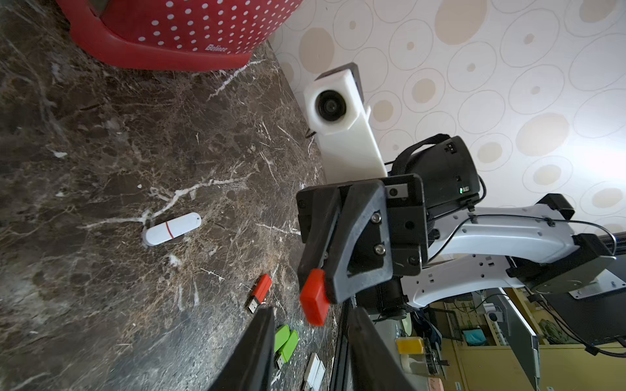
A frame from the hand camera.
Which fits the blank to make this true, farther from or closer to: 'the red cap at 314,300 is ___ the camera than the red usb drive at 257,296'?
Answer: closer to
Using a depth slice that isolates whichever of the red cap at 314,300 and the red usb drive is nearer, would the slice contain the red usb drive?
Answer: no
